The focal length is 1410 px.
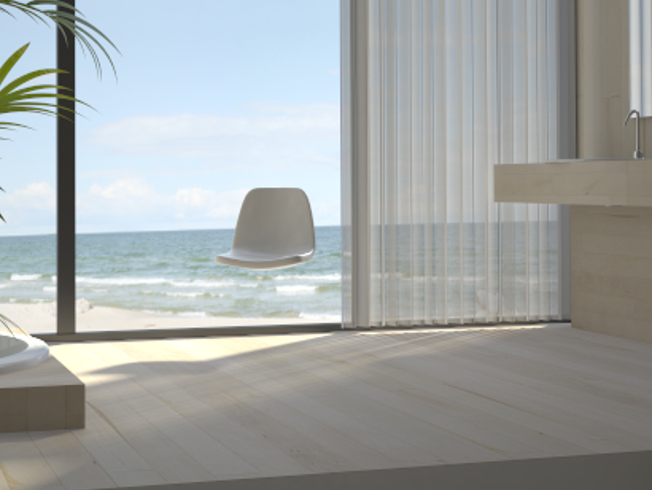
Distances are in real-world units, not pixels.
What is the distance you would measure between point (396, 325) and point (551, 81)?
4.61ft

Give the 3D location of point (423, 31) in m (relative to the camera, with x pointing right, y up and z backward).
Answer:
(0.46, 1.00, -6.56)

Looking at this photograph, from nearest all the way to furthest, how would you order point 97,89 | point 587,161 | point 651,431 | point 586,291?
point 651,431, point 587,161, point 586,291, point 97,89

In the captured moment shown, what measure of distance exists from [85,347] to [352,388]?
5.40 ft

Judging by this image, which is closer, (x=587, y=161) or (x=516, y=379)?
(x=516, y=379)

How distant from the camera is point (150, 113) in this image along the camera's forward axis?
648 inches

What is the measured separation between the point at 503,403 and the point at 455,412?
0.24 m

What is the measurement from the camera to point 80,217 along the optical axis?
644 inches

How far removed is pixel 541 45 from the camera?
22.0 ft

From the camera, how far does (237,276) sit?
54.8 feet

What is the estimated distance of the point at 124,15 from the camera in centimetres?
1636

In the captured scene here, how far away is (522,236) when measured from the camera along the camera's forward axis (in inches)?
264

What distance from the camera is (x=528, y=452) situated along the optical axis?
3651 mm

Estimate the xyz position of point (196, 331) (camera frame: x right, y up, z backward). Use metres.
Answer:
(-0.58, -0.39, -6.34)

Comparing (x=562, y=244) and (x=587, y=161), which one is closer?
(x=587, y=161)

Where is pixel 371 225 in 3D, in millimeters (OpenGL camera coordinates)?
(209, 94, -6516)

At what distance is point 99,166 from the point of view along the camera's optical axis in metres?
16.4

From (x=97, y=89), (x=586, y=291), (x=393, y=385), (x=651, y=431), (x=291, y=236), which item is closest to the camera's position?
(x=651, y=431)

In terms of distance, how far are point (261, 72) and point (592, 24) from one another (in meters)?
10.2

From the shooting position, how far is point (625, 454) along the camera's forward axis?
3.65 metres

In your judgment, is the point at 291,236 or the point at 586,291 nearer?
the point at 291,236

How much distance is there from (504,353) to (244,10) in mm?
11458

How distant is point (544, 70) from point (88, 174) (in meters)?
10.4
